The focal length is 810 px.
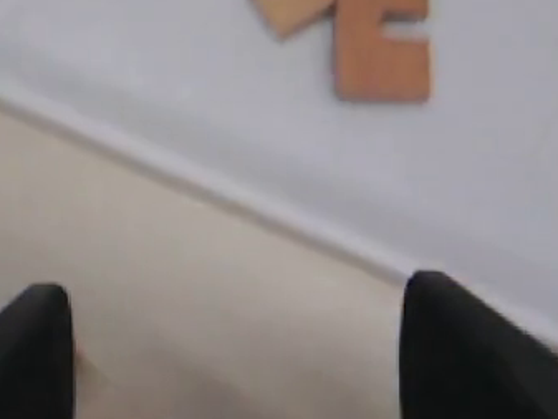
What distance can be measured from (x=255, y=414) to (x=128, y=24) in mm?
114

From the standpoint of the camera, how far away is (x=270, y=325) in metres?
0.22

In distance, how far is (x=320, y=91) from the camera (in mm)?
227

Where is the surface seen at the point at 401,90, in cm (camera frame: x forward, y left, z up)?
(22.0, -3.3, 3.2)

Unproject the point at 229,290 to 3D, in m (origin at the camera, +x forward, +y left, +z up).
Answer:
(0.219, 0.013, -0.022)

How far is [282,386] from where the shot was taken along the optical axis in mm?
214

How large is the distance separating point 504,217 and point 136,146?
9.9 centimetres

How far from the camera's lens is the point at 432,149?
8.79 inches

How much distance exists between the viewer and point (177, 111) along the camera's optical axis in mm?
227

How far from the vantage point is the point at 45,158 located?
8.94 inches

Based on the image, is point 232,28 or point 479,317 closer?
point 479,317

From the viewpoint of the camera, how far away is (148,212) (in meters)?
0.22

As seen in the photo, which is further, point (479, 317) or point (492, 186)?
point (492, 186)

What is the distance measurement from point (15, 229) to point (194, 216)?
50 mm

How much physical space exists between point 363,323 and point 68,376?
114 mm

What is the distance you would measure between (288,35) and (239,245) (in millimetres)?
61

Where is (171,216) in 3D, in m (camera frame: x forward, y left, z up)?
(0.223, 0.030, -0.002)

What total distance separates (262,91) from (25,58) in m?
0.07

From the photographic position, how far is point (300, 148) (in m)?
0.22

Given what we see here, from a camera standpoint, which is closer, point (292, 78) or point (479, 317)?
point (479, 317)

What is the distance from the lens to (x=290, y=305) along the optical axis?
21.8 centimetres
